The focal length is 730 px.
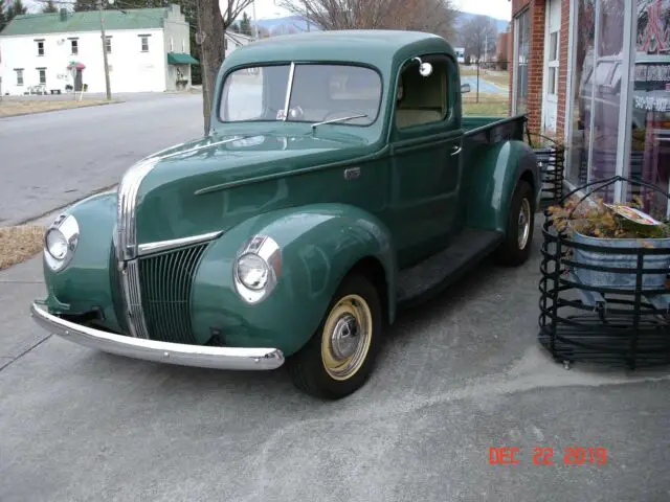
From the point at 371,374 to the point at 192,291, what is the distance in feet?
4.12

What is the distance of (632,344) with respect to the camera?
407 centimetres

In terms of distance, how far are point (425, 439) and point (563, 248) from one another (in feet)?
8.92

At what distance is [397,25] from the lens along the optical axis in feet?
64.6

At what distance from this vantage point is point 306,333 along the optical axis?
3555 millimetres

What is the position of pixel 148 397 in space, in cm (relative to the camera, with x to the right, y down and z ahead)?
(-105, 83, 412)

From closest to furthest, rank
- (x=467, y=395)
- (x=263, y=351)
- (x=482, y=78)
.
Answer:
(x=263, y=351), (x=467, y=395), (x=482, y=78)

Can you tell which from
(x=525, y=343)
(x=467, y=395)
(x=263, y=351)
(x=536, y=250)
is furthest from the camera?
(x=536, y=250)

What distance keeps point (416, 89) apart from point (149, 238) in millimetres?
2365

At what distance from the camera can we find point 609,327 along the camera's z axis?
4387 millimetres

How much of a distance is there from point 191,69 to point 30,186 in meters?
62.4

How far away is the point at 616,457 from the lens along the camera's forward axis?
10.8 feet

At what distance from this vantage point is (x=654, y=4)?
19.0 feet

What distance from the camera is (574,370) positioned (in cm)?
421

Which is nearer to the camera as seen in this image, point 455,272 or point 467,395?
point 467,395

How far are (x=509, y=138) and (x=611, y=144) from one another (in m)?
1.01

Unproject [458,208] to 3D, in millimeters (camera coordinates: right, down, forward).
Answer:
(945, -326, 5637)

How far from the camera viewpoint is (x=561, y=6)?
9586 millimetres

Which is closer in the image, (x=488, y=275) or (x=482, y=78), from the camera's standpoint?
(x=488, y=275)

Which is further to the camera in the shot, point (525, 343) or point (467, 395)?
point (525, 343)

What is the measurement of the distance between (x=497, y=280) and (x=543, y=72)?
699 cm

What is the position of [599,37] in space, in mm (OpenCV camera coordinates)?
(2649, -2145, 7352)

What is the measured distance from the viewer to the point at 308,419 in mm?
3795
